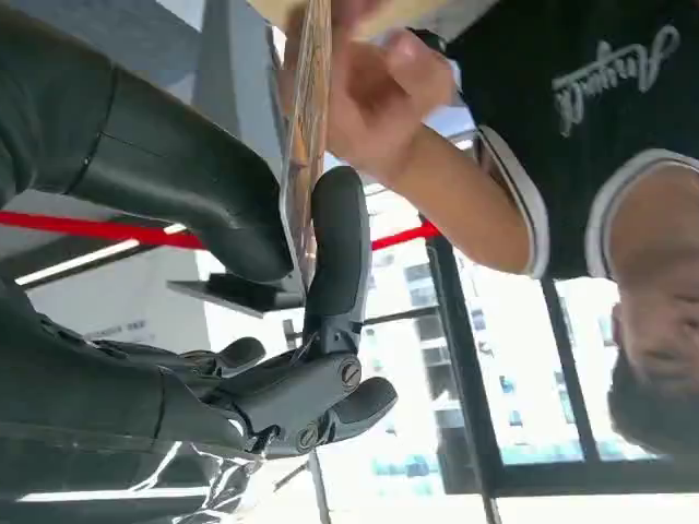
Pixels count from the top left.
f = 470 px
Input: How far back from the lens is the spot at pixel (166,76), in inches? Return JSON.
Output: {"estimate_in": 71.6}
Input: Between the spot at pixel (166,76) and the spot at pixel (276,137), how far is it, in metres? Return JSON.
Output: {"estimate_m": 0.723}
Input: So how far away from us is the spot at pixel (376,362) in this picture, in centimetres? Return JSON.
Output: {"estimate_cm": 372.2}
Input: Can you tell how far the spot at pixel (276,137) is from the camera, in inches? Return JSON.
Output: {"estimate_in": 56.4}
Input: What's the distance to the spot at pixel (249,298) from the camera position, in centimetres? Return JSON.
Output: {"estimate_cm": 118.8}
